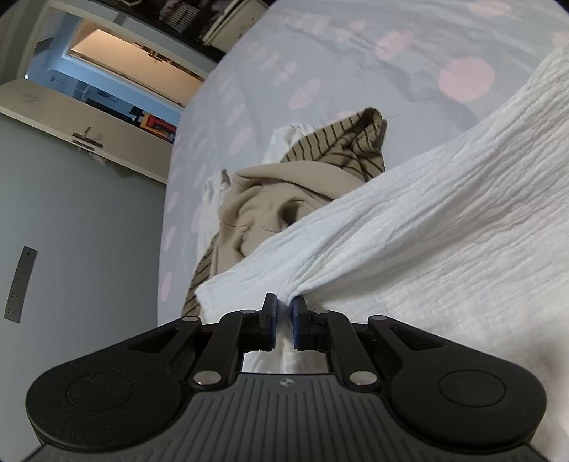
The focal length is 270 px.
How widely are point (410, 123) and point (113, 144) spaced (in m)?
1.925

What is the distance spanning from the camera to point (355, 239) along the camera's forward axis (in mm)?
155

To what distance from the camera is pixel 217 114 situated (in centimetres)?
73.0

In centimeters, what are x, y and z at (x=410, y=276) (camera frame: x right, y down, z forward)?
(8.2, 2.6, 16.0)

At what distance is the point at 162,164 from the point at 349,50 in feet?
5.936

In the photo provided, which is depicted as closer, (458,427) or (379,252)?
(458,427)

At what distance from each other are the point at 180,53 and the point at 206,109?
1359 mm

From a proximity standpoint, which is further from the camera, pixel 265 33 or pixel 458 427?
pixel 265 33

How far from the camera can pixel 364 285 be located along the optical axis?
0.162 metres

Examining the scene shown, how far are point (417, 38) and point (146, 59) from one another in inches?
135.97

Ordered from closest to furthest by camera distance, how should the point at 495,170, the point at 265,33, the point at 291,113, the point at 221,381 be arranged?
the point at 221,381 → the point at 495,170 → the point at 291,113 → the point at 265,33

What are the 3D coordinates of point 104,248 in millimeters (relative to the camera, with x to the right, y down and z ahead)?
(-1001, 59, 1236)

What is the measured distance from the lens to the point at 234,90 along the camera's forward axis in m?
0.694

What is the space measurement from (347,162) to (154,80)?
3.384 meters

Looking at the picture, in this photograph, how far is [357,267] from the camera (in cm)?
15.1

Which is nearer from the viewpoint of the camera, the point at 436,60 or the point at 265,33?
the point at 436,60

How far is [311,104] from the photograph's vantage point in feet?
1.253

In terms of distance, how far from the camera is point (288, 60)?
1.674ft

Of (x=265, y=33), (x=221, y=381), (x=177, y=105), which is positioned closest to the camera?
(x=221, y=381)

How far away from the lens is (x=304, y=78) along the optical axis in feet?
1.411

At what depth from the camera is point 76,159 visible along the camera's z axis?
1297 mm

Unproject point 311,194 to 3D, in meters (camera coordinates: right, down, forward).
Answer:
(0.024, -0.039, 0.238)

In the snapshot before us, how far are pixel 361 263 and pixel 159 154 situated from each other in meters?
2.130
